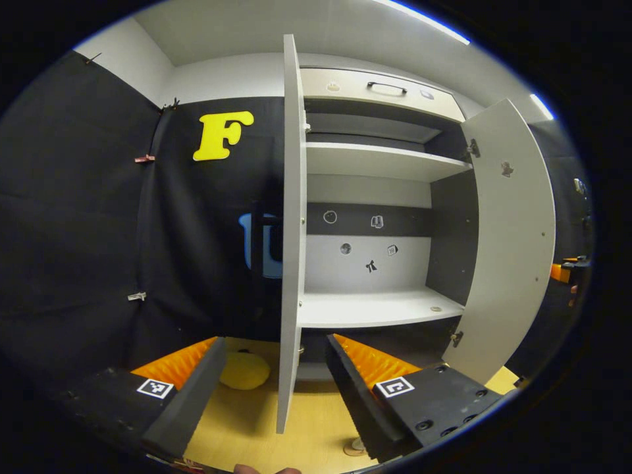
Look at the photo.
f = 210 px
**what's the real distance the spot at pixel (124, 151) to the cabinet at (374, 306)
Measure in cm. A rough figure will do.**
~118 centimeters

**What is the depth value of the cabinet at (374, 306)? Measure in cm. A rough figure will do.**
~55 centimeters

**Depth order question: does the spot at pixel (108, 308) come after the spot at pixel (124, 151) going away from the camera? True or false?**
false

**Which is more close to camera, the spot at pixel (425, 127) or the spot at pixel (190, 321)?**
the spot at pixel (425, 127)

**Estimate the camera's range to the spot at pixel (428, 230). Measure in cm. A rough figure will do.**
~74 centimeters

